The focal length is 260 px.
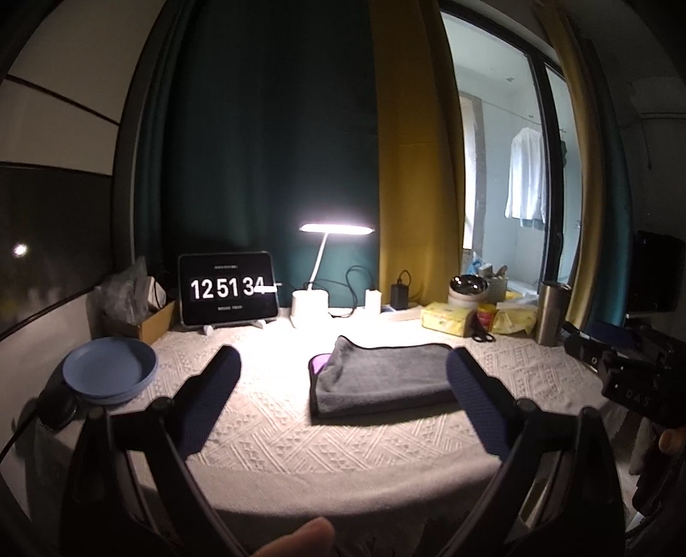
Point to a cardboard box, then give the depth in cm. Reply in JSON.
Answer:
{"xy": [148, 324], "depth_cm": 42.4}

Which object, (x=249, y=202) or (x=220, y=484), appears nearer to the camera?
(x=220, y=484)

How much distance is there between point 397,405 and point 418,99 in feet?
2.44

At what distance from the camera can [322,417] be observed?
1.060ft

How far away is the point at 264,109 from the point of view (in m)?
0.58

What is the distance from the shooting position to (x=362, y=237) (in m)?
0.71

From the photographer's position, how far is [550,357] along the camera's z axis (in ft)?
1.41

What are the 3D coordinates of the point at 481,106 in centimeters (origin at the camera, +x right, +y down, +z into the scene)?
(143.7, -175.0, 199.6)

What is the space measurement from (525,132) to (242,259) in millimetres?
2262

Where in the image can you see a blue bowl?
[109,375]

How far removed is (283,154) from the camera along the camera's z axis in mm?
619

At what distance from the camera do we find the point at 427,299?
77.4 cm

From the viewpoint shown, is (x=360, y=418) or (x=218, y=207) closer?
(x=360, y=418)

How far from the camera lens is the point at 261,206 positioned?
2.154 ft

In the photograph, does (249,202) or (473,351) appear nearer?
(473,351)

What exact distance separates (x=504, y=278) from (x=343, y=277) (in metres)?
0.50

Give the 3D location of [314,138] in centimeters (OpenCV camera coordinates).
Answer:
(-7.0, -35.6, 60.9)

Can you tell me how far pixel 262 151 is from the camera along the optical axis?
0.61 m

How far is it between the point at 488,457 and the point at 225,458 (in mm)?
317
